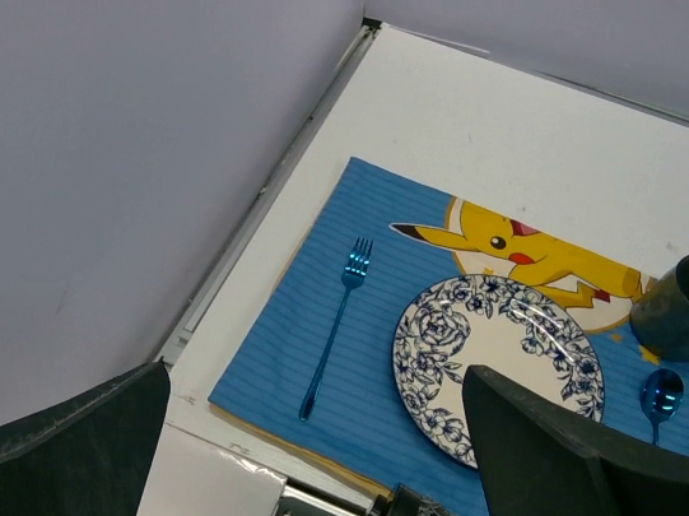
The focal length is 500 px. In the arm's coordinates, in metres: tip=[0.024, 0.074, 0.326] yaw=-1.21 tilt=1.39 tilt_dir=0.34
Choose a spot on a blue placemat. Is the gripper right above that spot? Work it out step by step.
Blue placemat: pixel (361, 427)
Where the gripper would land: (296, 512)
Gap right in the picture ≈ 0.056 m
Gap up in the picture ≈ 0.076 m
Picture right, in the arm's axes = (cos(yaw), sin(yaw)) = (cos(-1.21), sin(-1.21)) = (0.353, -0.936)
Picture up, in the arm's axes = (-sin(yaw), cos(yaw)) = (0.936, 0.353)
Move = gap right × picture right + gap up × picture up = 0.056 × (0.353, -0.936) + 0.076 × (0.936, 0.353) = (0.091, -0.026) m
Goal = tip + move = (0.024, 0.074) + (0.091, -0.026) = (0.115, 0.048) m
Length of the move = √(0.091² + (-0.026)²) = 0.095 m
Lined up (within 0.02 m)? 0.095 ≥ 0.02, so no
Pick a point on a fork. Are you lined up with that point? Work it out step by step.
Fork: pixel (355, 270)
Where the gripper would land: (296, 512)
Gap right in the picture ≈ 0.054 m
Gap up in the picture ≈ 0.251 m
Picture right, in the arm's axes = (cos(yaw), sin(yaw)) = (cos(-1.21), sin(-1.21)) = (0.353, -0.936)
Picture up, in the arm's axes = (-sin(yaw), cos(yaw)) = (0.936, 0.353)
Move = gap right × picture right + gap up × picture up = 0.054 × (0.353, -0.936) + 0.251 × (0.936, 0.353) = (0.254, 0.038) m
Goal = tip + move = (0.024, 0.074) + (0.254, 0.038) = (0.278, 0.112) m
Length of the move = √(0.254² + 0.038²) = 0.257 m
Lined up (within 0.02 m)? 0.257 ≥ 0.02, so no
